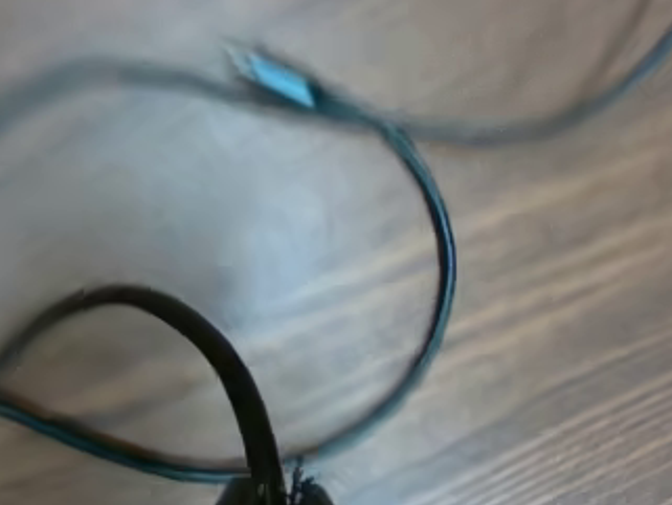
Which is nearer to the camera, would you say: point x=103, y=342 or point x=505, y=9?
point x=103, y=342
Estimate the real-world distance between point x=652, y=330 and point x=72, y=430. In m, please.
0.209 m
camera to point x=174, y=386 distance pls
In m, please.
0.220 m
What is the depth value of point x=652, y=330? In m, please.
0.259 m
Could you estimate how far point x=72, y=430 is from the camera? In m, please.
0.212 m
